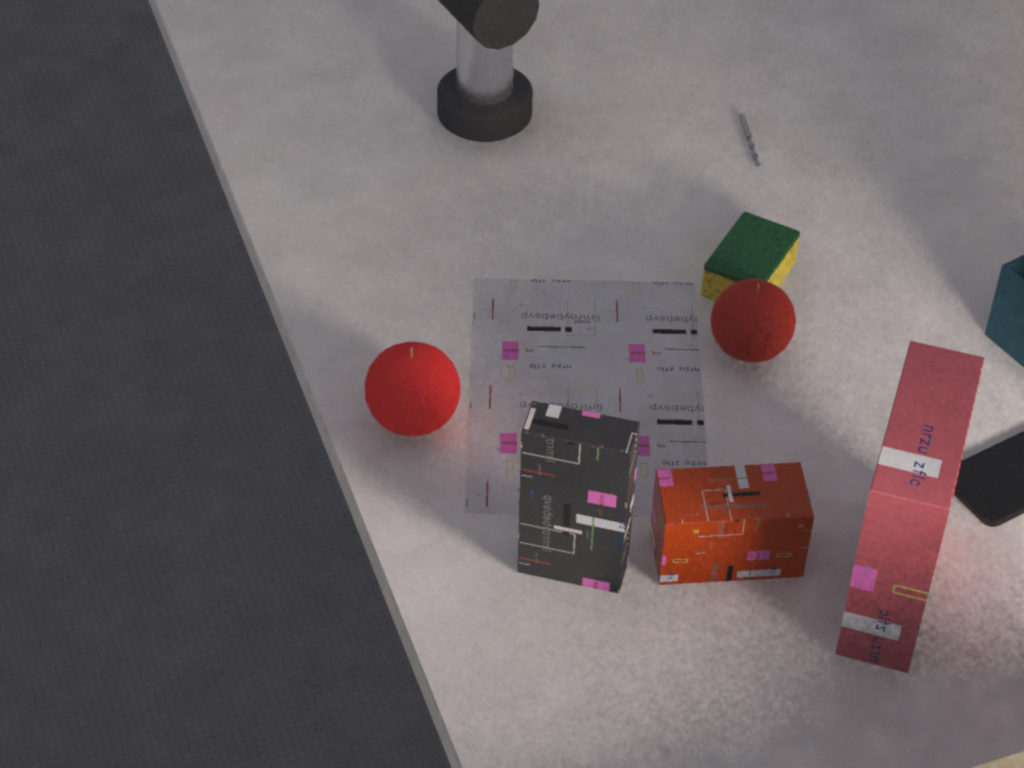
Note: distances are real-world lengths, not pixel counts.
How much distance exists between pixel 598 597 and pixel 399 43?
0.79 meters

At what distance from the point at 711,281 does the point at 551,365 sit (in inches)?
6.95

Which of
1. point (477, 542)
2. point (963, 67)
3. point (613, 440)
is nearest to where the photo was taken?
point (613, 440)

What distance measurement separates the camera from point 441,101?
6.801 ft

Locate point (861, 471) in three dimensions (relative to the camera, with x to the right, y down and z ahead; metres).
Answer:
(0.304, 0.076, 1.764)

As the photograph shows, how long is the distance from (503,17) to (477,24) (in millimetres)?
29

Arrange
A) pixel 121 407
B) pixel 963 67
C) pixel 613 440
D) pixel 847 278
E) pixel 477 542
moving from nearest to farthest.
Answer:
pixel 613 440 → pixel 477 542 → pixel 847 278 → pixel 963 67 → pixel 121 407

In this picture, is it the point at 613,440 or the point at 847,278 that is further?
the point at 847,278

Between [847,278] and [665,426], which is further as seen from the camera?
[847,278]

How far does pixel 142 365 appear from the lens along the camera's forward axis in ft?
9.11

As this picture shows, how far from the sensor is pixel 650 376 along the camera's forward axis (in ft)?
6.04

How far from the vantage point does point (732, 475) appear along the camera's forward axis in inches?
65.10

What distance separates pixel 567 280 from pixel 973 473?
427 mm

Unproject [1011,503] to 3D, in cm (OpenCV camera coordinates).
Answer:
(42.5, 10.2, 172.9)

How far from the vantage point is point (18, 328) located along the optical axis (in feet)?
9.26

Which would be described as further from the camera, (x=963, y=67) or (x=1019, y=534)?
(x=963, y=67)

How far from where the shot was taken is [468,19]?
197.1 cm

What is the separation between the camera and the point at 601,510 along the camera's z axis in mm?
1597

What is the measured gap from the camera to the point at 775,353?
1.83 meters

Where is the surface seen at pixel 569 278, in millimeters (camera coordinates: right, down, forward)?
(55, -100, 1934)

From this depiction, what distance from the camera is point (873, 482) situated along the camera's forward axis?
1.49 m

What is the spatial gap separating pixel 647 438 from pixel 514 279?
9.33 inches

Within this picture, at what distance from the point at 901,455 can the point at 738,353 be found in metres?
0.34
